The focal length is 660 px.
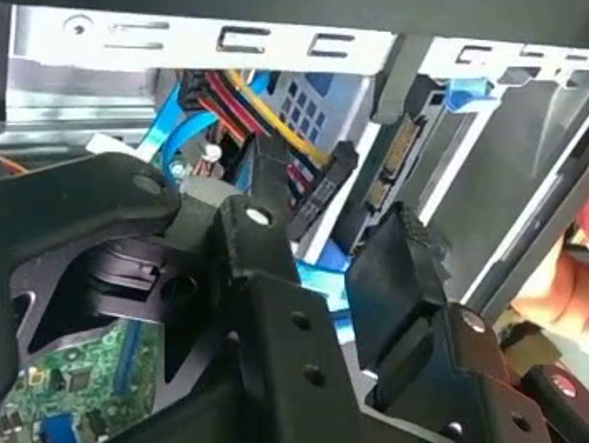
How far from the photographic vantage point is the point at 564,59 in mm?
194

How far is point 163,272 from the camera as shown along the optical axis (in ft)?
0.37

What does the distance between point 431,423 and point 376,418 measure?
19mm

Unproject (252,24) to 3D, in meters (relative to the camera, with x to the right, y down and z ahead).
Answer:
(-0.008, -0.038, 0.129)

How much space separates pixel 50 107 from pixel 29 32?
21.7 centimetres

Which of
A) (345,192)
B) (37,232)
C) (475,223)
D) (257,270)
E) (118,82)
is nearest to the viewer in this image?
(37,232)

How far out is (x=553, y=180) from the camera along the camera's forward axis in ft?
0.81

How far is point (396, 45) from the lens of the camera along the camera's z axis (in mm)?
156

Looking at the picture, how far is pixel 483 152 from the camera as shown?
29.1 centimetres

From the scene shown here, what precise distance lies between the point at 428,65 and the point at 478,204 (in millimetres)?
143

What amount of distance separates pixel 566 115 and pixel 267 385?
202 millimetres

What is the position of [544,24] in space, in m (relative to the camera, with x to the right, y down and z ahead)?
(0.064, -0.050, 0.170)

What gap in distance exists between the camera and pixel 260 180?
136 millimetres

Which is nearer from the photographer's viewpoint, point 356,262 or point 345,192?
point 356,262

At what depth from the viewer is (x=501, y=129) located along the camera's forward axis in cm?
28.2

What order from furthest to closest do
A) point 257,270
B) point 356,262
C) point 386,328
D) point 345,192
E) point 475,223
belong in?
point 475,223 → point 345,192 → point 356,262 → point 386,328 → point 257,270

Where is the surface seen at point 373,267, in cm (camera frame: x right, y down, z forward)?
(1.8, 1.1, 15.4)

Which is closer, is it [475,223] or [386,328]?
[386,328]

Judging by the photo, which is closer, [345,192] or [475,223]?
[345,192]

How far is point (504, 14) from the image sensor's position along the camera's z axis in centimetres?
16.0

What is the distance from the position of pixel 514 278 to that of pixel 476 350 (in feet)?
0.55

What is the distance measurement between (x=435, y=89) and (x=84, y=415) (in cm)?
38.3

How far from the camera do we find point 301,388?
0.08m
